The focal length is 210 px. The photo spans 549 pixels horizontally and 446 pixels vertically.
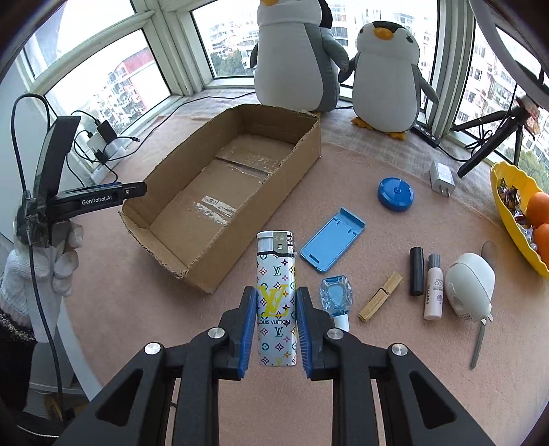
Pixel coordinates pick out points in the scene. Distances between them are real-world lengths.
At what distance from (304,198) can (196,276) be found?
6.33 inches

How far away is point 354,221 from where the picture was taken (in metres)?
0.23

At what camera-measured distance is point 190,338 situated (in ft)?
0.66

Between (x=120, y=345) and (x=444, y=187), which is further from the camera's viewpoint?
(x=444, y=187)

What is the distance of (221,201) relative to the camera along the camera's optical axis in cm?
27.8

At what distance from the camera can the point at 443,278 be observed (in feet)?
0.60

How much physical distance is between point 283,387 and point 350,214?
19.9 cm

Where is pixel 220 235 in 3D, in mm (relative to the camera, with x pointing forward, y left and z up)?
(179, 48, 3)

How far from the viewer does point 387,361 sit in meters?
0.06

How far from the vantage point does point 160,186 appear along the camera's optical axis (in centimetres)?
27.1

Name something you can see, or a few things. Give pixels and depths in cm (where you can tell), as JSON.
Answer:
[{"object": "wooden clothespin", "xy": [380, 301], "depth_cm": 17.9}, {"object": "white patterned lighter", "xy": [276, 284], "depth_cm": 11.3}, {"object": "empty cardboard box", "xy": [219, 247], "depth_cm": 18.7}, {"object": "yellow fruit bowl", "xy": [515, 213]}, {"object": "white charger plug", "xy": [441, 178], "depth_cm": 22.0}, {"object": "blue round lid", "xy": [396, 193], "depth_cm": 23.1}]

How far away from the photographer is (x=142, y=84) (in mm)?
436

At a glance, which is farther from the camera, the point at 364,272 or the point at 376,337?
the point at 364,272

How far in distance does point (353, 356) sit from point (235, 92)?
25.00 inches

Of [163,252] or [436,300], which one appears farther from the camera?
[163,252]

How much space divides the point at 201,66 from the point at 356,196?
2.096 feet

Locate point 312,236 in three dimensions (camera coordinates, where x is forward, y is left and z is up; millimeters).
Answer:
(237, -42, 3)

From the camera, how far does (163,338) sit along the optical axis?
0.20 meters
